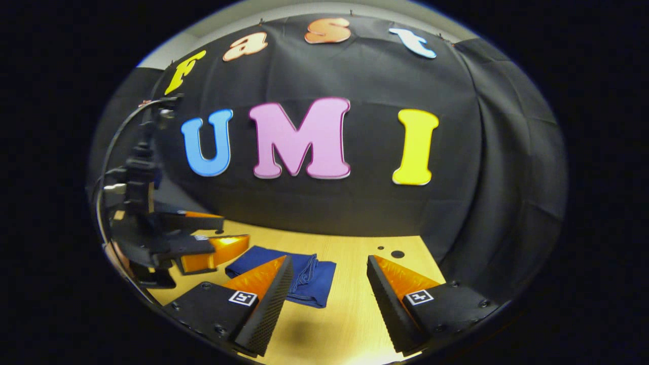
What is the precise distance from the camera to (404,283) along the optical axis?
3.26 inches

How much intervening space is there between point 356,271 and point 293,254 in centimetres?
24.2

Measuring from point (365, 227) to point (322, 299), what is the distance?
0.395 m

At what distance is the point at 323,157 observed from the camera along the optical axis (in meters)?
0.561

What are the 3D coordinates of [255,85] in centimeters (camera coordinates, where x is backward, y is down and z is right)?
(-48.6, -45.8, -28.0)

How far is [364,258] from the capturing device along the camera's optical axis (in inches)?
20.99

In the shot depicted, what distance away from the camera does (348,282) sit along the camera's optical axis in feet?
1.371

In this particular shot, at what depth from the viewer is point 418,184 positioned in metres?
0.538

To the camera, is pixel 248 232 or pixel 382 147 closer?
pixel 382 147

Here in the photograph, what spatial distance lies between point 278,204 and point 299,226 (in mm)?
153

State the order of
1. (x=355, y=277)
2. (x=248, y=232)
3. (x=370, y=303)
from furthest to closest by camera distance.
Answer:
(x=248, y=232) → (x=355, y=277) → (x=370, y=303)

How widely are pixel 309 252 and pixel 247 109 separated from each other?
69.0 cm

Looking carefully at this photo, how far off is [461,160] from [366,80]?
49.8 centimetres

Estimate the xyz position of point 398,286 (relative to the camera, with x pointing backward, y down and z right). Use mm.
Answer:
(-81, 76, 49)

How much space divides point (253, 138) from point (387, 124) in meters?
0.504

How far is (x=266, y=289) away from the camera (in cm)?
8.2

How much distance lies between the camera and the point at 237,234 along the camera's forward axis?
0.682m

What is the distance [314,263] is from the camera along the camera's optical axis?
463mm

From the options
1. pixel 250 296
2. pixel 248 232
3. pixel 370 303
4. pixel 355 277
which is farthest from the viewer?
pixel 248 232

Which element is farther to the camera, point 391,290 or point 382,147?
point 382,147

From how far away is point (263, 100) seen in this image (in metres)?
0.508

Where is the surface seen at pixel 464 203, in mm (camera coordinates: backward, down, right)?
(-522, 83, 616)

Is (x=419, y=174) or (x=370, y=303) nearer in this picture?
(x=370, y=303)
